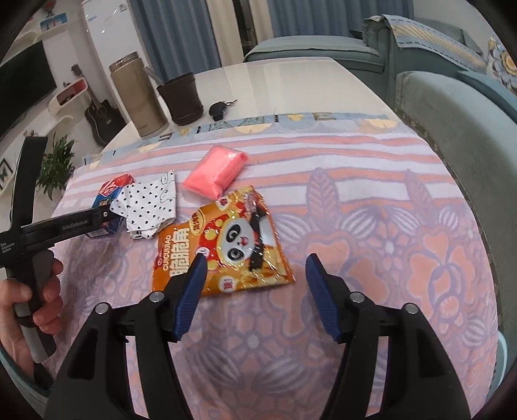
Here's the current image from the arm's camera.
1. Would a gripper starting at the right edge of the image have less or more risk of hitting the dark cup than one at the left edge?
less
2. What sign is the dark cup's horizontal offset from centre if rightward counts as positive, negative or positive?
negative
